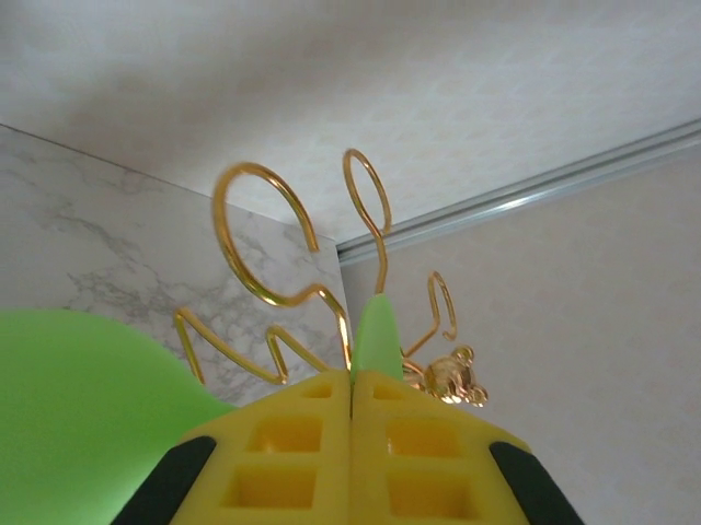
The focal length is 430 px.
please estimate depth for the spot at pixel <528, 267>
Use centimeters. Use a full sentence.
Judging by eye, the spot at pixel <528, 267> is 73.4 centimeters from the camera.
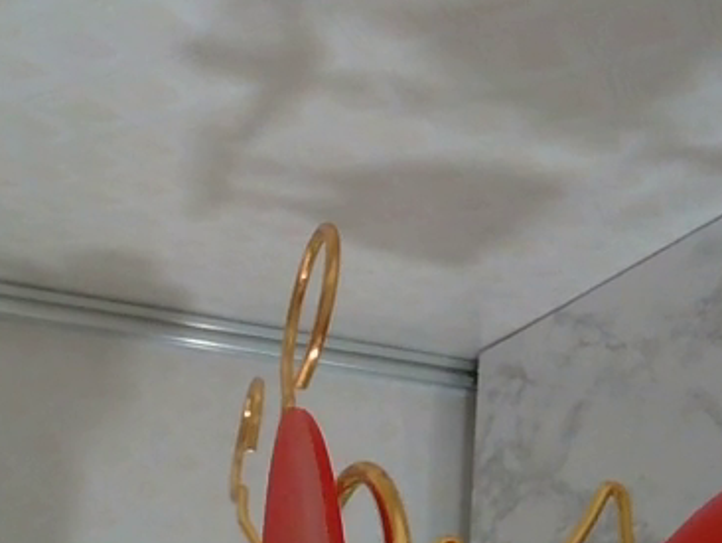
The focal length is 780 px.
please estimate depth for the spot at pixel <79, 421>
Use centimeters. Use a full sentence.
Judging by eye, the spot at pixel <79, 421> is 80.8 centimeters from the camera.
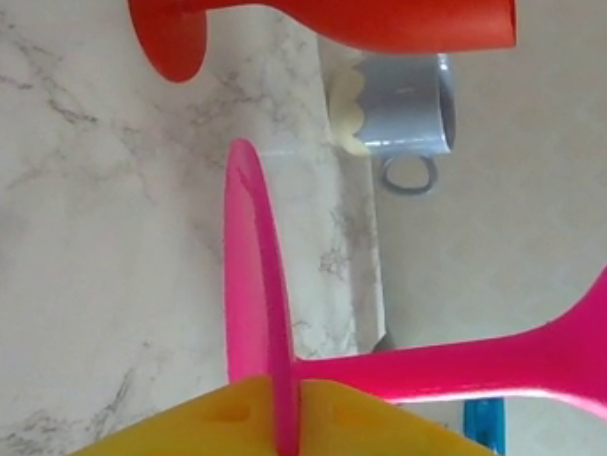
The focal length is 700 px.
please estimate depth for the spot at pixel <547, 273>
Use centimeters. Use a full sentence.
Judging by eye, the spot at pixel <547, 273> is 71.9 centimeters from the camera.
